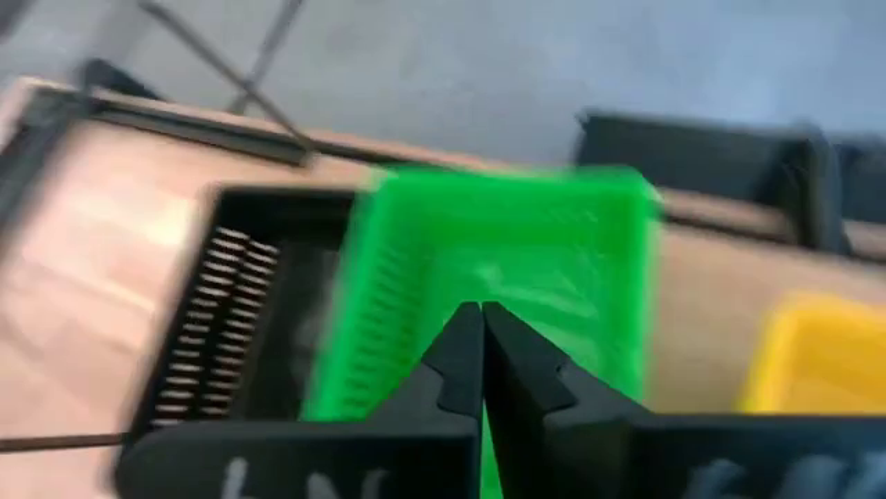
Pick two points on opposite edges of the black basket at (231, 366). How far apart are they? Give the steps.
True size ≈ 7.4 cm
Edge pixels: (180, 300), (311, 349)
Apparent size = √((311 - 180)² + (349 - 300)²) = 140 px
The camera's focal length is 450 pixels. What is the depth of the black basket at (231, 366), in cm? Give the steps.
Depth = focal length × true size / apparent size = 450 × 7.4 / 140 = 23.8 cm
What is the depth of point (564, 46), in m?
1.235
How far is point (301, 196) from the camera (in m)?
0.242
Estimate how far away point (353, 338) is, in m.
0.187
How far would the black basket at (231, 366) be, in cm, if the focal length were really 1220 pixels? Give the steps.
Depth = focal length × true size / apparent size = 1220 × 7.4 / 140 = 64.5 cm
